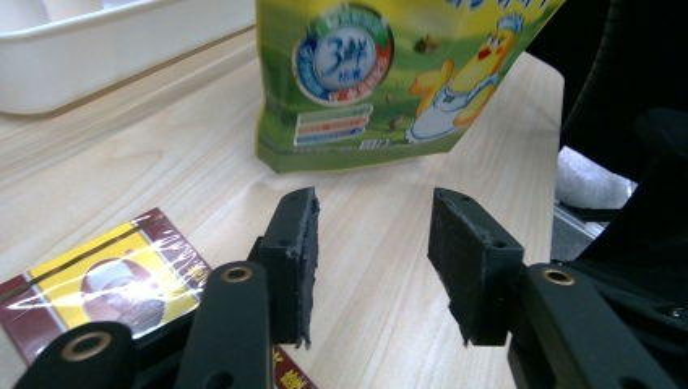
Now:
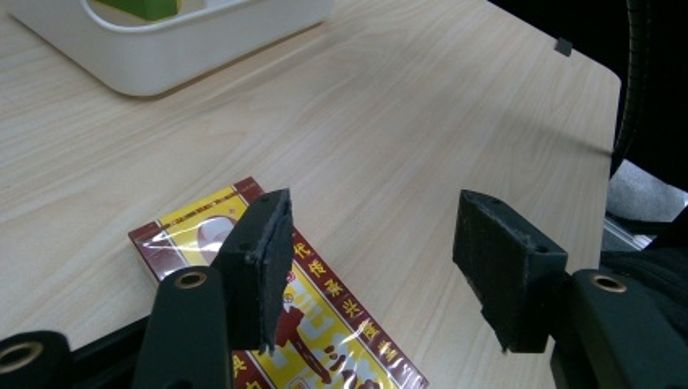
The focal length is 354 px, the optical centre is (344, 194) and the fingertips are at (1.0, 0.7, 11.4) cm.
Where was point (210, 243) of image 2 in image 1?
[98, 294]
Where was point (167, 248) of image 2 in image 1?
[38, 307]
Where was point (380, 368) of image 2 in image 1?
out of view
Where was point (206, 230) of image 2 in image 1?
[94, 280]
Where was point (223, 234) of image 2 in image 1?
[117, 280]
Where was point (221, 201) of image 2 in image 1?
[117, 241]
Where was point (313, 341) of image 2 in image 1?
out of view
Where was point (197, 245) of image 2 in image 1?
[80, 298]
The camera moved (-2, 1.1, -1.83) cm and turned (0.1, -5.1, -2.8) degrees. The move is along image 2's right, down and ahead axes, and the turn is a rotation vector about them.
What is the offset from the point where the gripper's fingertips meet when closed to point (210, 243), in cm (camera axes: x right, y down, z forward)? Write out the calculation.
Match in image 1: (98, 294)
Lens distortion: small
Corrected for the turn = (98, 294) rotated by (-0.1, 5.1, 2.8) degrees = (138, 278)
Disparity in x = 138 - 210 = -72 px
Pixels from centre = 138 - 344 = -206 px
Depth = (focal length × move right - pixels from centre × move ahead) / disparity = (354 × (-2) - (-206) × (-1.83)) / (-72) = (-708 - 376.98) / (-72) = -1084.98 / (-72) = 15.1 cm
Right of the camera = (x - centre x) × depth / focal length = (210 - 344) × 15.1 / 354 = -5.7 cm
Down from the camera = (y - centre y) × depth / focal length = (243 - 194) × 15.1 / 354 = 2.1 cm
Offset = (right, down, depth) - fingertips = (-5.7, 2.1, 15.1) - (1.0, 0.7, 11.4) = (-6.7, 1.4, 3.7) cm
Would closing now pinch that exact spot? no
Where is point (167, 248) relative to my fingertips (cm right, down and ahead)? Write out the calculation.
Match in image 1: (38, 307)
Lens distortion: small
Corrected for the turn = (38, 307) rotated by (-0.1, 5.1, 2.8) degrees = (84, 287)
Disparity in x = 84 - 167 = -83 px
Pixels from centre = 84 - 344 = -260 px
Depth = (focal length × move right - pixels from centre × move ahead) / disparity = (354 × (-2) - (-260) × (-1.83)) / (-83) = (-708 - 475.8) / (-83) = -1183.8 / (-83) = 14.3 cm
Right of the camera = (x - centre x) × depth / focal length = (167 - 344) × 14.3 / 354 = -7.1 cm
Down from the camera = (y - centre y) × depth / focal length = (248 - 194) × 14.3 / 354 = 2.2 cm
Offset = (right, down, depth) - fingertips = (-7.1, 2.2, 14.3) - (1.0, 0.7, 11.4) = (-8.1, 1.5, 2.9) cm
Would closing now pinch that exact spot? no
